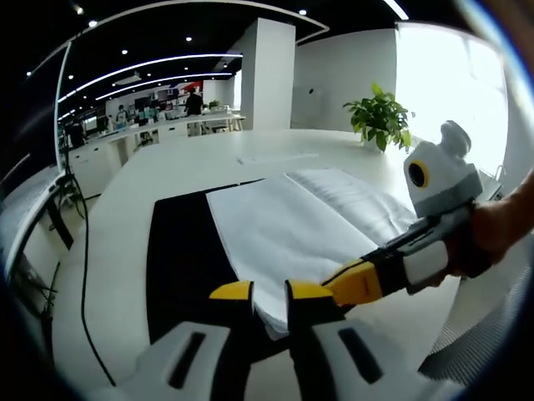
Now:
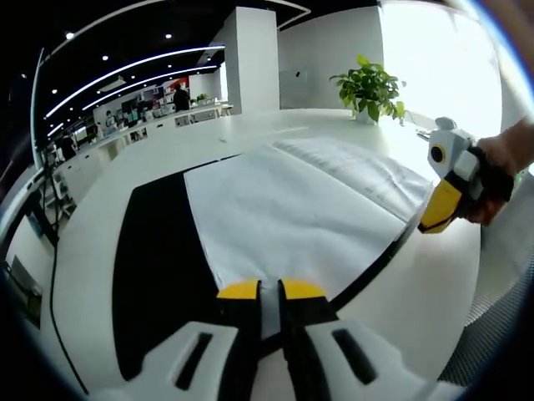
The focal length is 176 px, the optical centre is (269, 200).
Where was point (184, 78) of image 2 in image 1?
[199, 81]
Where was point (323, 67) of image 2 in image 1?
[336, 87]
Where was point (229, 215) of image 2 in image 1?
[253, 240]
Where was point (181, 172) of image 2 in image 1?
[203, 192]
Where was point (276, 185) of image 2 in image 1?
[292, 217]
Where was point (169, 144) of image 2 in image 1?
[186, 156]
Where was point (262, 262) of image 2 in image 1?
[282, 282]
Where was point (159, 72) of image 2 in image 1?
[175, 73]
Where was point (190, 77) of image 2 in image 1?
[205, 81]
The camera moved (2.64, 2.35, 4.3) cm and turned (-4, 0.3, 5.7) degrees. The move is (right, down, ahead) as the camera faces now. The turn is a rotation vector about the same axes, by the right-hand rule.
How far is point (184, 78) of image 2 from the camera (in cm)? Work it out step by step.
Same point in image 1: (199, 81)
Lens distortion: too large to triangulate
Depth by eye ≈ 478.0 cm
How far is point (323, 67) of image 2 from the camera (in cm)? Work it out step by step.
Same point in image 1: (336, 87)
Lens distortion: too large to triangulate
Depth by eye ≈ 229.6 cm
